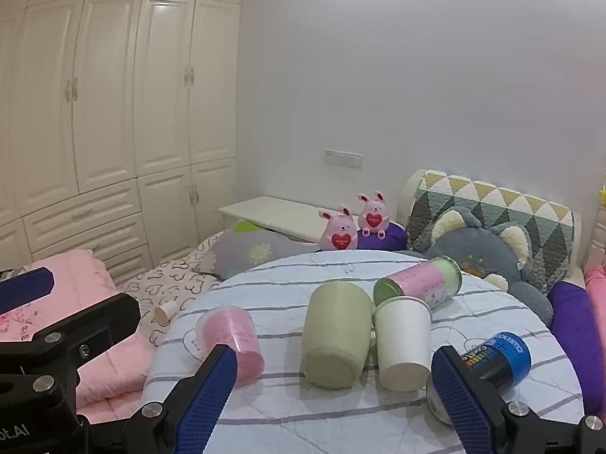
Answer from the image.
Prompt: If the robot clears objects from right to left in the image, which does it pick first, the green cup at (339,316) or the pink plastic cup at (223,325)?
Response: The green cup

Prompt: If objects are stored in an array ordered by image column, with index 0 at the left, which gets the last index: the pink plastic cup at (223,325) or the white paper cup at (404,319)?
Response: The white paper cup

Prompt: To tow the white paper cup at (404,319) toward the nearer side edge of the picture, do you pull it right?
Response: Yes

